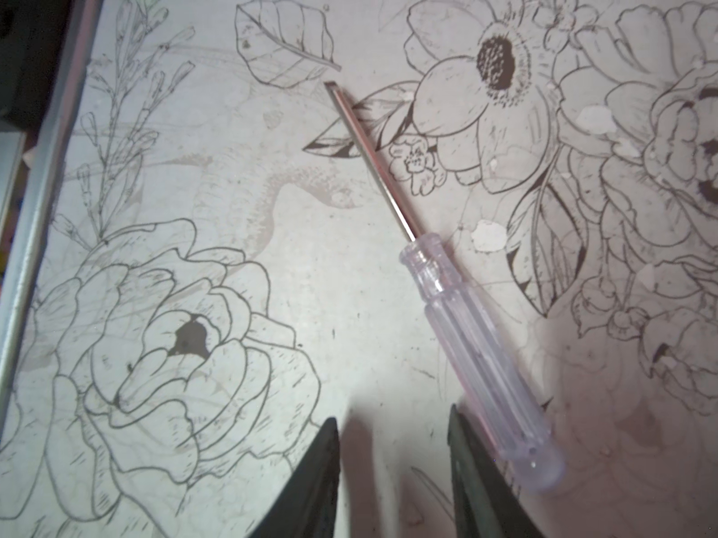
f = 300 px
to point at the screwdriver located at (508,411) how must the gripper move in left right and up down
Right: 3.7 centimeters, up: 0.7 centimeters
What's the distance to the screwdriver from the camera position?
9.4 centimeters
